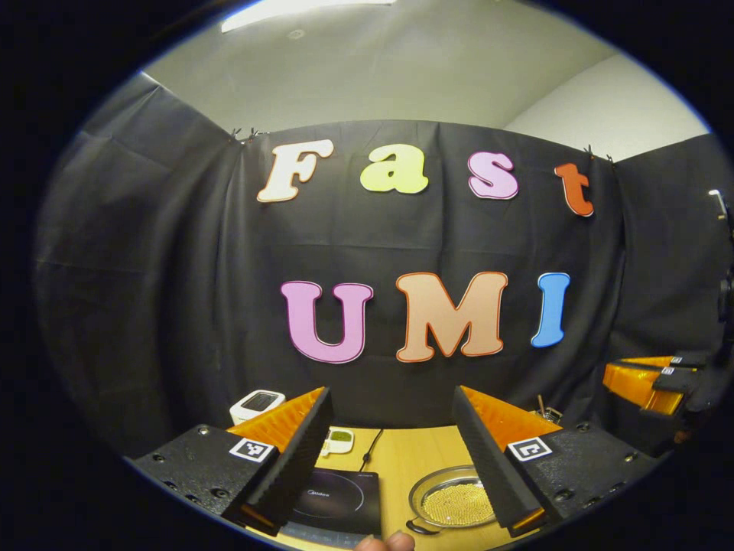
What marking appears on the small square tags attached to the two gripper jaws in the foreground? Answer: A black-and-white square code pattern
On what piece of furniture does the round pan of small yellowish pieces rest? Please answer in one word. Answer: Table
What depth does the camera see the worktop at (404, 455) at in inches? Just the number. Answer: 21.1
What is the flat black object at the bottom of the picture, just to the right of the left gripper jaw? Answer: It is an electric cooktop.
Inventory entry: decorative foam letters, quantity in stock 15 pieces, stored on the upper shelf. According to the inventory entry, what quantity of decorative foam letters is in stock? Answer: 15 pieces
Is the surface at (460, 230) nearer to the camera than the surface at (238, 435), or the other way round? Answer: surface at (238, 435)
